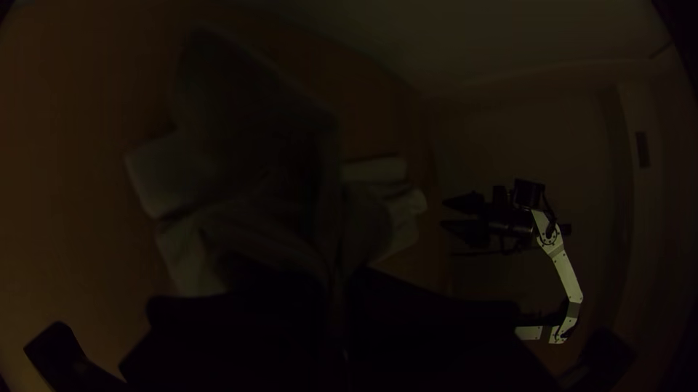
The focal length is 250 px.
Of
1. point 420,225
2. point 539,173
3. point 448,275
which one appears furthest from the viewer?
point 539,173

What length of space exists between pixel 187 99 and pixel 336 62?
0.303m

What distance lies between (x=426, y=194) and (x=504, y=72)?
1.946 ft

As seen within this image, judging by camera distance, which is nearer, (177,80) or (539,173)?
(177,80)

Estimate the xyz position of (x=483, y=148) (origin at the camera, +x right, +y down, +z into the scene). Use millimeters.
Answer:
(869, -292, 1245)

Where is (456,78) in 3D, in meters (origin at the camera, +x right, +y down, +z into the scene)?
(0.416, -0.408, 0.701)

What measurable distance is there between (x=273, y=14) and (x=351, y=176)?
27.4cm

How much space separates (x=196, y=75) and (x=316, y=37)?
0.883 feet

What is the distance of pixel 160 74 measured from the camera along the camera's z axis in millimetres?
166

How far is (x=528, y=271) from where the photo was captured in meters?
1.152

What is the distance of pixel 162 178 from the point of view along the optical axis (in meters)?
0.147

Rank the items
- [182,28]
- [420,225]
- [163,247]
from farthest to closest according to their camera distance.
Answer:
[420,225]
[182,28]
[163,247]

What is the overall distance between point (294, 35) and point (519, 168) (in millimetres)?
1407

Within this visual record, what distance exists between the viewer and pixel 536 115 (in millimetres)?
1012

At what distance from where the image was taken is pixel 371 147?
0.437 m

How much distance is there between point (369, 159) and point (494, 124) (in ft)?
3.855

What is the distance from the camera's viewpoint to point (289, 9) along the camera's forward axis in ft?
0.985

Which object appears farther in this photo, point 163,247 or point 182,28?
point 182,28

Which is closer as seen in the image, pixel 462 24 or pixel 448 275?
pixel 462 24

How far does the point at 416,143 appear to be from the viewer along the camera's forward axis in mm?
639

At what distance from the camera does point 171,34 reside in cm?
17.1

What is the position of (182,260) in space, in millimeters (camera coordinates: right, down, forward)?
(-102, 42, 145)

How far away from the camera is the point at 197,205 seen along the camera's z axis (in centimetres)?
15.5
